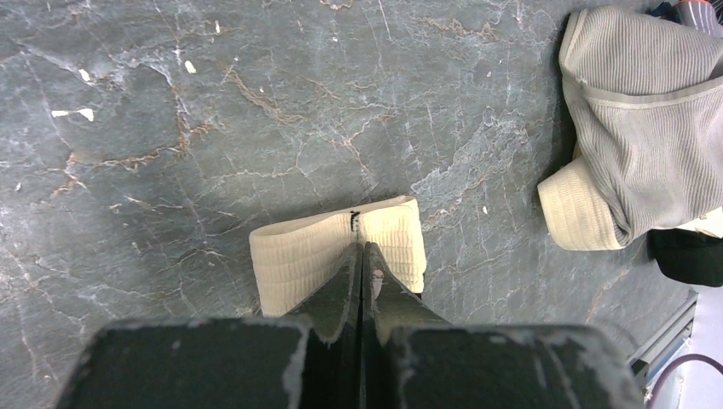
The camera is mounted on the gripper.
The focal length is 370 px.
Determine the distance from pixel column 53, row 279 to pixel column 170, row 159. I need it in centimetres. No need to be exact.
5

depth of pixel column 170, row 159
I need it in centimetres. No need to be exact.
12

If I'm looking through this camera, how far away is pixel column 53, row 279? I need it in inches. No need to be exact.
4

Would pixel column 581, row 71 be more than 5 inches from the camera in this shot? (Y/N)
Y

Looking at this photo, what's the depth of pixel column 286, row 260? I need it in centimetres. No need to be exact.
13

